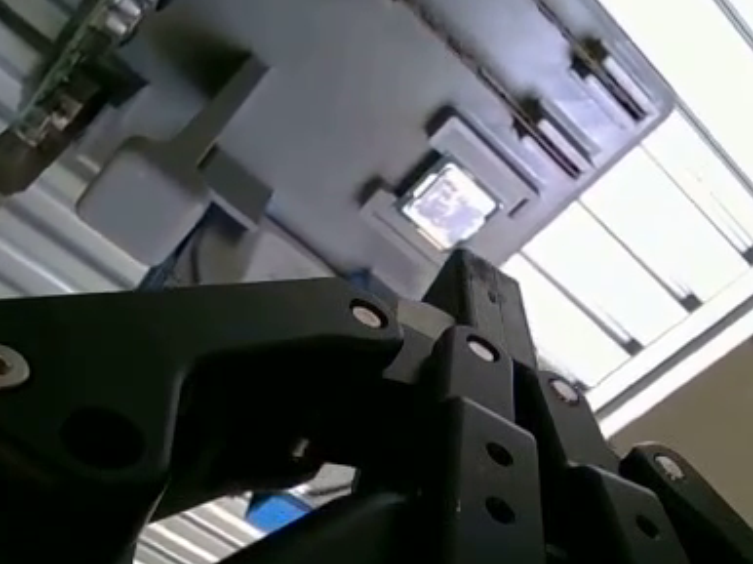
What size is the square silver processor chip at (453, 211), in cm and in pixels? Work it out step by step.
Physical size ≈ 3.6 cm
Edge pixels: (421, 179), (475, 232)
Size in pixels = √((475 - 421)² + (232 - 179)²) = 76 px
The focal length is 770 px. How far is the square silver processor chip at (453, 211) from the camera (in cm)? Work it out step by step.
Depth = focal length · physical size / size in pixels = 770 · 3.6 / 76 = 36.5 cm
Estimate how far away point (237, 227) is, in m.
0.34
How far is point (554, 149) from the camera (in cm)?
35.2
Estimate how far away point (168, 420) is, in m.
0.08
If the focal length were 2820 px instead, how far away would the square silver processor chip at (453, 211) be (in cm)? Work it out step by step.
Depth = focal length · physical size / size in pixels = 2820 · 3.6 / 76 = 133.6 cm
